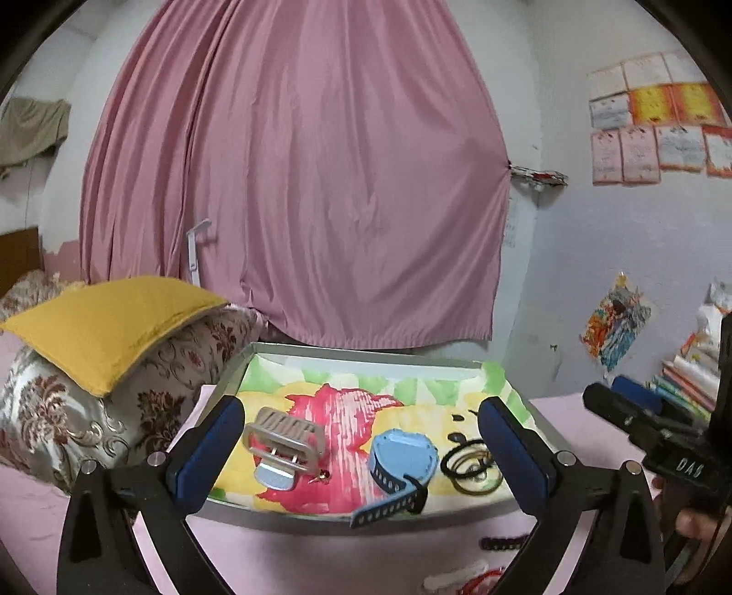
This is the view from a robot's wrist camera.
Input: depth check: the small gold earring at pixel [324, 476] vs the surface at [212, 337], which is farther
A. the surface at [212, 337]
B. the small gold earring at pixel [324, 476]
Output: A. the surface at [212, 337]
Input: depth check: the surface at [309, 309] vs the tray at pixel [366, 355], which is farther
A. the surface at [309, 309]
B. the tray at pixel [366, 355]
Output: A. the surface at [309, 309]
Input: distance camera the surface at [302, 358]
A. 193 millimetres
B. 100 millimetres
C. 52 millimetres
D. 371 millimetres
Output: D. 371 millimetres
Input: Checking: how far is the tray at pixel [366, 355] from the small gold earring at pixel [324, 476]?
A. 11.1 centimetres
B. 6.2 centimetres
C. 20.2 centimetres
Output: C. 20.2 centimetres
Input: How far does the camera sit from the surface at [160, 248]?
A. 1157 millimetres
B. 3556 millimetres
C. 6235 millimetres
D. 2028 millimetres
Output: A. 1157 millimetres
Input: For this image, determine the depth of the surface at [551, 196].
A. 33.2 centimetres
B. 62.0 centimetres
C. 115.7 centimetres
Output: C. 115.7 centimetres
